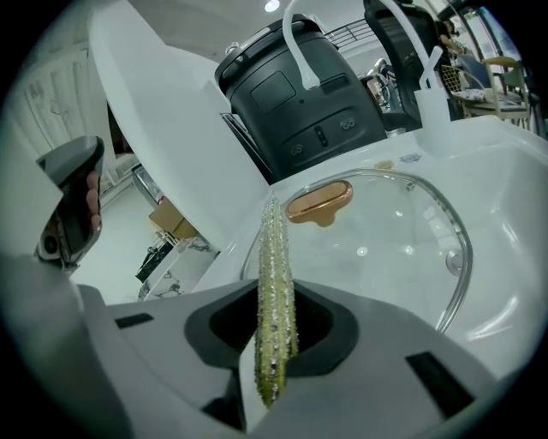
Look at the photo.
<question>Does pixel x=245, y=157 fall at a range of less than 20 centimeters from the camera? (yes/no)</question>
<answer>No.</answer>
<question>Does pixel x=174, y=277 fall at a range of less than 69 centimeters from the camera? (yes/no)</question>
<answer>Yes.</answer>
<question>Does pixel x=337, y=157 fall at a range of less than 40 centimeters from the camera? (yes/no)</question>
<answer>Yes.</answer>
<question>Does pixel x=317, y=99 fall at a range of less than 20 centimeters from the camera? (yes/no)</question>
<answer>No.</answer>
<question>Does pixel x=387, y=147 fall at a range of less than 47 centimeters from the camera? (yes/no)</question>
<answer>Yes.</answer>
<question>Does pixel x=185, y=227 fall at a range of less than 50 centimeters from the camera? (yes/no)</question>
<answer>No.</answer>
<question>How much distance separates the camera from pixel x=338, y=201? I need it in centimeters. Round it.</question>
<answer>12 centimeters.</answer>
